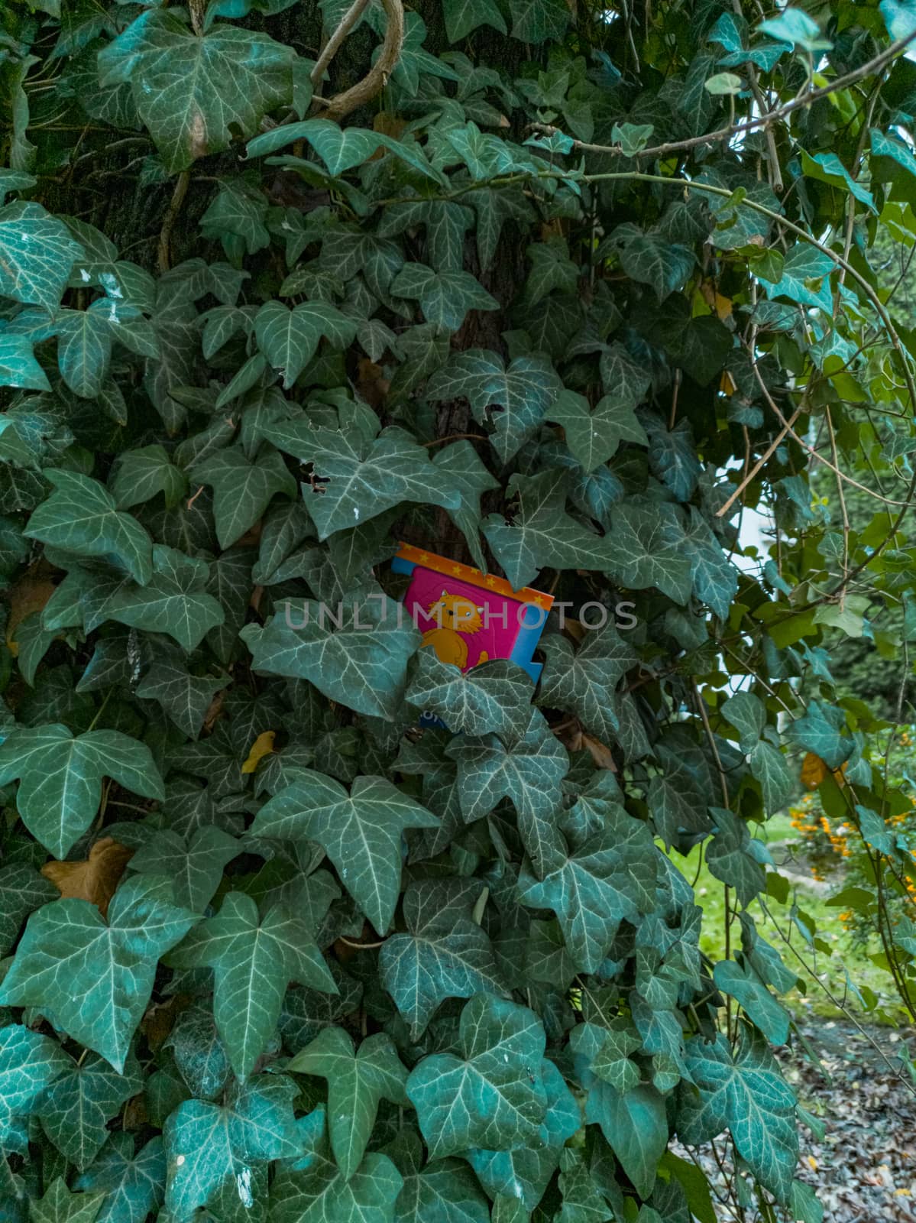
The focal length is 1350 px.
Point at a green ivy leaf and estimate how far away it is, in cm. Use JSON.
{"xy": [362, 475], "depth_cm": 68.3}
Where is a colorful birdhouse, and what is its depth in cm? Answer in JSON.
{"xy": [471, 611], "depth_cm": 73.5}
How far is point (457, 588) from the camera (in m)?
0.733
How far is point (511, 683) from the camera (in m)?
0.696
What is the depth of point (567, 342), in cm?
77.0
